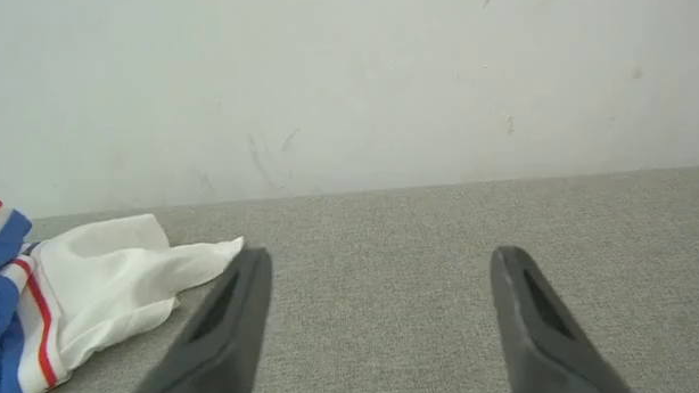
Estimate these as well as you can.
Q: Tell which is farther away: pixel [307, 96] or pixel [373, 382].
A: Pixel [307, 96].
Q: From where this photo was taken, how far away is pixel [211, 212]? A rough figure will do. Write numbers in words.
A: Forty-six centimetres.
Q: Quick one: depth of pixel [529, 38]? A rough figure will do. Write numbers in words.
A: Fifty-two centimetres.
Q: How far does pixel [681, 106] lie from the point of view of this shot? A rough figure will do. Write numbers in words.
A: Fifty-five centimetres.
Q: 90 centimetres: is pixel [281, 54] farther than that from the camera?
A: No.
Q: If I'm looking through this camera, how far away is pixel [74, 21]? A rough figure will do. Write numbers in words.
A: Fifty-two centimetres.
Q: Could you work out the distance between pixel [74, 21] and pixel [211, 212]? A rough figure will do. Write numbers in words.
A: Twenty-three centimetres.
